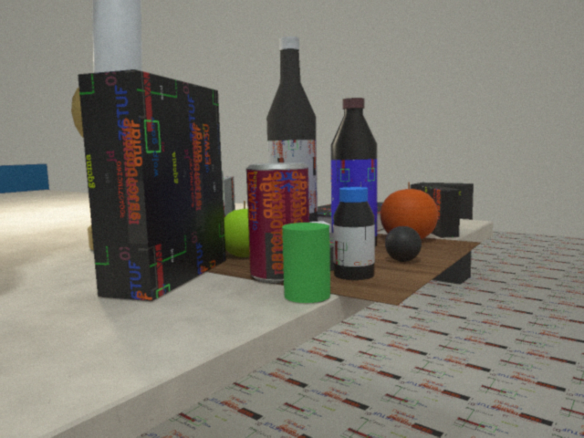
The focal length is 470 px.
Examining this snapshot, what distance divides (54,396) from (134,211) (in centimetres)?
19.0

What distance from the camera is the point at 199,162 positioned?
0.52 meters

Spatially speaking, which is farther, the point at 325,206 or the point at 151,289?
the point at 325,206

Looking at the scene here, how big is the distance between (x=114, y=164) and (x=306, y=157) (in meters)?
0.33

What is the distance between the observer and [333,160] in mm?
636

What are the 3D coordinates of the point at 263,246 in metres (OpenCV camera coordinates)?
(-0.029, 0.029, 0.479)

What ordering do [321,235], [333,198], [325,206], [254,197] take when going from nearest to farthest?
[321,235]
[254,197]
[333,198]
[325,206]

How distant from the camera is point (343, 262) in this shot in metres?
0.49

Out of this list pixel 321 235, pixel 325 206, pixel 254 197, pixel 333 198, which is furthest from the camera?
pixel 325 206

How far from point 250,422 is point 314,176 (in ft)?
3.64

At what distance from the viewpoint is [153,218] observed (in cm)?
43.5

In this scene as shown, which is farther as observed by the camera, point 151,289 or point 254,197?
point 254,197

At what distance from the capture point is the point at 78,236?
2.609ft

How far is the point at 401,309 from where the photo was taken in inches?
100.65

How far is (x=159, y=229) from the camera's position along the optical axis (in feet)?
1.46

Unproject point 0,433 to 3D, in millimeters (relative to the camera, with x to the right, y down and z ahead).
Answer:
(-147, 108, 235)

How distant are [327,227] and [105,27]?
0.45m

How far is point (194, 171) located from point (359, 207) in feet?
0.59

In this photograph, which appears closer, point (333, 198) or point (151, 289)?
point (151, 289)

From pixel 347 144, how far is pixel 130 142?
0.30 meters

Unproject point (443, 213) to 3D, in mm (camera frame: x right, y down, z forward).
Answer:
(227, -9, 699)

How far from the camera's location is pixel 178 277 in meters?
0.48

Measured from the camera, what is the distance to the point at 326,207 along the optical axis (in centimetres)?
85.0
